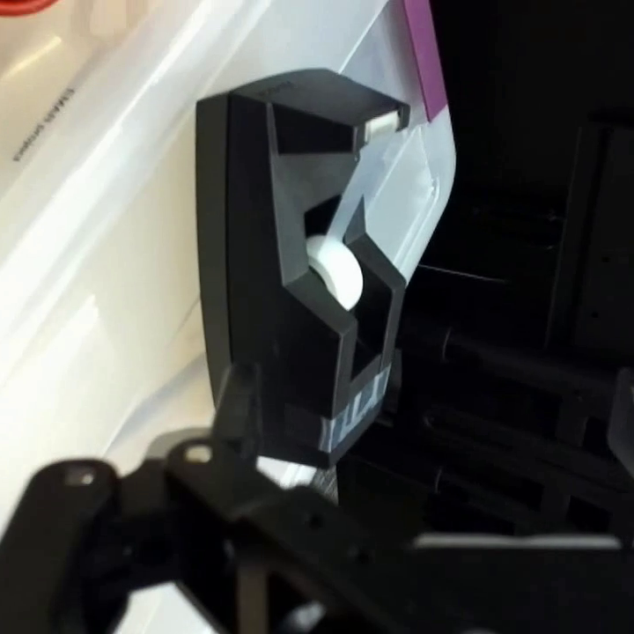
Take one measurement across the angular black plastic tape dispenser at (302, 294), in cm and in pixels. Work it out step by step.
Actual span: about 16.5 cm
Endpoints: (302, 70), (302, 462)
Apparent span = 462 - 70 = 392 px
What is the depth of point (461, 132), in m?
0.758
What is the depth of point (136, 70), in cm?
21.8
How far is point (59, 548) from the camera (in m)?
0.089
